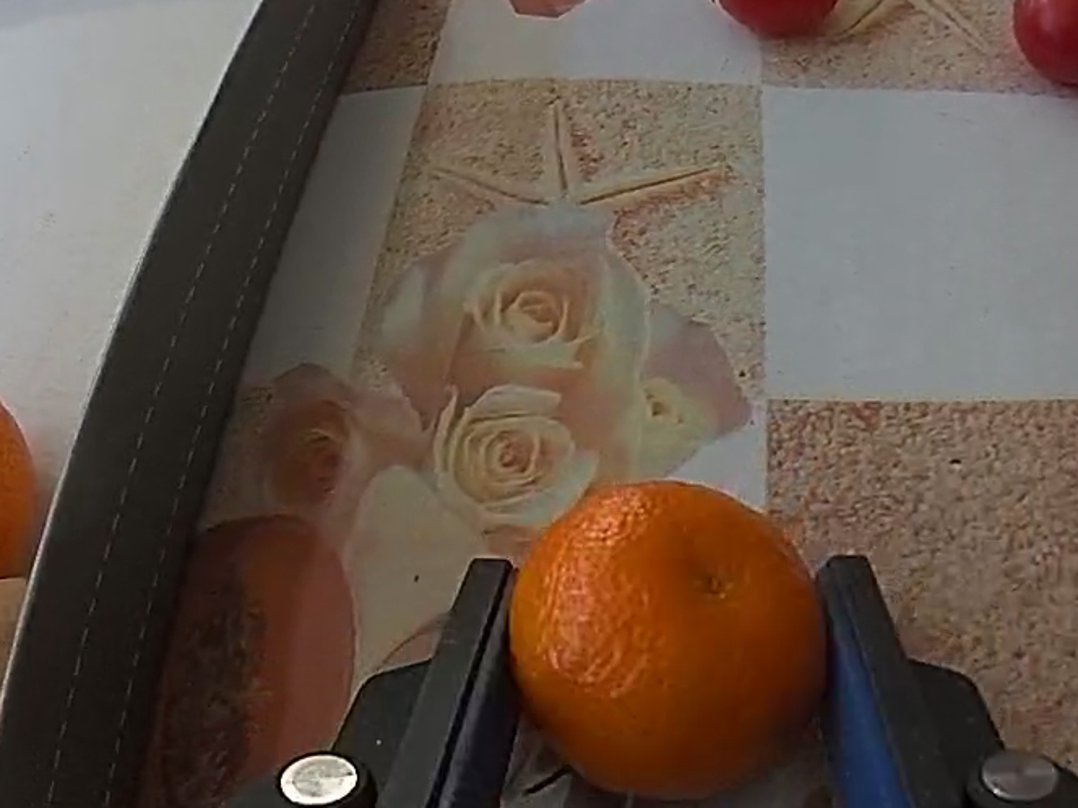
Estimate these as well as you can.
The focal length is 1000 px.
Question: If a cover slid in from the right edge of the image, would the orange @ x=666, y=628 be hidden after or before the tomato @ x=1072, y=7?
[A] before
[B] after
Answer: B

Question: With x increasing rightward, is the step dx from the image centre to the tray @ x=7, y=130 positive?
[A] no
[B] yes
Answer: A

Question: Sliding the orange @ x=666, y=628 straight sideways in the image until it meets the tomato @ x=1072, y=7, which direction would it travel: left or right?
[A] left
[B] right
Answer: B

